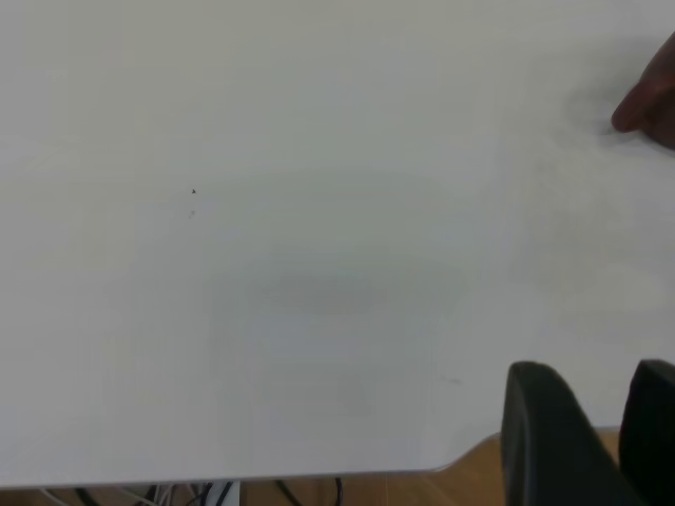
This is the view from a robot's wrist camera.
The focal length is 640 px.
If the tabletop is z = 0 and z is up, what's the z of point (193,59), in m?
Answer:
It's 0.000m up.
